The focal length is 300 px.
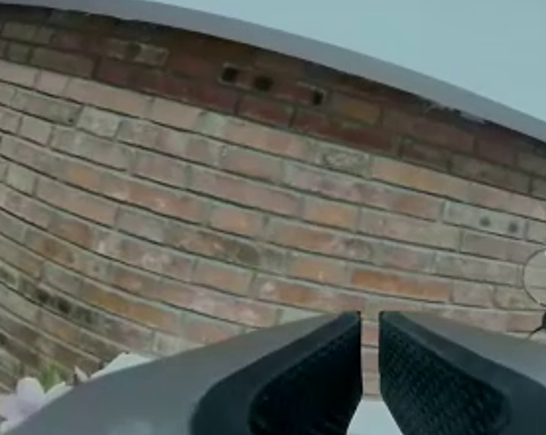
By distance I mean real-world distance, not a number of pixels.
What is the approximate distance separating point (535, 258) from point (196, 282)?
0.78 meters

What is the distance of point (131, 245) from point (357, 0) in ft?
2.12

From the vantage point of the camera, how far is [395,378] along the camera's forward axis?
9.9 centimetres

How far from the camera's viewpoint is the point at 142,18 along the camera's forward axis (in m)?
0.54

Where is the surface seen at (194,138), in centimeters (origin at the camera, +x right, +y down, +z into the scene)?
(-16.4, -15.5, 60.5)

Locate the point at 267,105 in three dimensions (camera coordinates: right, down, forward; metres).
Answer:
(-0.019, -0.227, 0.589)

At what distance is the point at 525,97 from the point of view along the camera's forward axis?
1.341ft

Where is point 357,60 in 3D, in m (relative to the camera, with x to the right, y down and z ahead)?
(0.140, -0.280, 0.463)

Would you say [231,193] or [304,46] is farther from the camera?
[231,193]

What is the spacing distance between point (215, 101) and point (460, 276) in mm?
649

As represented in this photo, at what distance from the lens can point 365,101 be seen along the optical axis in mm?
571

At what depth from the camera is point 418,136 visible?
56.5cm

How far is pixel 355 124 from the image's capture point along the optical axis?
22.69 inches

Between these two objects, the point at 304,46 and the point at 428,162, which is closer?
the point at 304,46

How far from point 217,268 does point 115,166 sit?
0.30m

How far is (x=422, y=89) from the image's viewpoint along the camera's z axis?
48.7 centimetres

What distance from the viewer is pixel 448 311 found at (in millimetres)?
575

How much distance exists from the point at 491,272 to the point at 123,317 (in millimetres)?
813

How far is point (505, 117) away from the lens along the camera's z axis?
1.518 feet

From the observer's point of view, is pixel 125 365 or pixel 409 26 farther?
pixel 125 365

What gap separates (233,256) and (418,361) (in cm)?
53.9
